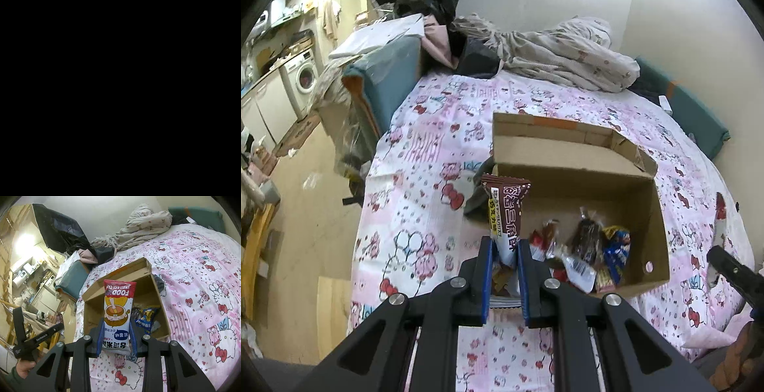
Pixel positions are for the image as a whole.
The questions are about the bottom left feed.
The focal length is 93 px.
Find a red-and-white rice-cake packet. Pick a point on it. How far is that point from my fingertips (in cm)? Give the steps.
Where the fingertips would meet: pixel (117, 322), depth: about 12.9 cm
Red-and-white rice-cake packet: pixel (118, 310), depth: about 10.5 cm
Forward = object depth - fingertip depth = 10.5 - 12.9 = -2.4 cm
Right of the fingertips: about 0.1 cm
Down from the fingertips: about -2.0 cm
Distance = sqrt(forward^2 + right^2 + down^2) = sqrt((-2.4)^2 + 0.1^2 + (-2.0)^2) = 3.1 cm
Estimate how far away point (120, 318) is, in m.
0.104
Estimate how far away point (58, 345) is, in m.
0.062
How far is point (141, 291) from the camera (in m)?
0.331
